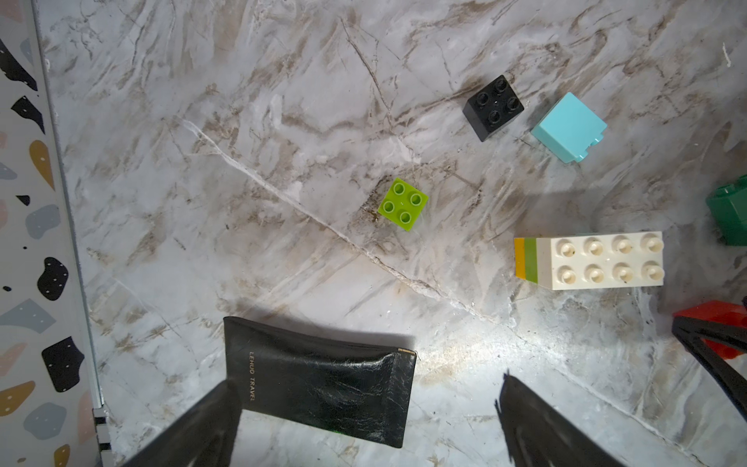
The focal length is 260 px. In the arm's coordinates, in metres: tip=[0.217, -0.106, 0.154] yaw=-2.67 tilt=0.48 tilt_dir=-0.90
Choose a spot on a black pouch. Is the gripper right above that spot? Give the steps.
Black pouch: pixel (319, 388)
Where the gripper would land: (385, 300)
Offset right in the image: about -0.057 m
Offset up in the image: about -0.071 m
Image right, in the arm's axes = (cos(yaw), sin(yaw)) = (cos(-2.67), sin(-2.67)) = (-0.891, -0.454)
Image up, in the arm's axes = (-sin(yaw), cos(yaw)) = (0.454, -0.891)
Move = offset right * image right + offset up * image up = -0.057 * (-0.891, -0.454) + (-0.071) * (0.454, -0.891) = (0.019, 0.089) m
New position = tip + move = (0.217, -0.106) + (0.019, 0.089) = (0.236, -0.017) m
Length of the move = sqrt(0.019^2 + 0.089^2) = 0.091 m
Lined up (within 0.02 m)? 0.091 >= 0.02, so no
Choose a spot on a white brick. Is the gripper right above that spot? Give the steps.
White brick: pixel (602, 260)
Where the gripper would land: (385, 300)
Offset right in the image: about 0.140 m
Offset up in the image: about 0.040 m
Image right, in the arm's axes = (cos(yaw), sin(yaw)) = (cos(-2.67), sin(-2.67)) = (-0.891, -0.454)
Image up, in the arm's axes = (-sin(yaw), cos(yaw)) = (0.454, -0.891)
Move = offset right * image right + offset up * image up = 0.140 * (-0.891, -0.454) + 0.040 * (0.454, -0.891) = (-0.107, -0.099) m
New position = tip + move = (0.217, -0.106) + (-0.107, -0.099) = (0.110, -0.205) m
Length of the move = sqrt((-0.107)^2 + (-0.099)^2) = 0.146 m
Lined up (within 0.02 m)? 0.146 >= 0.02, so no
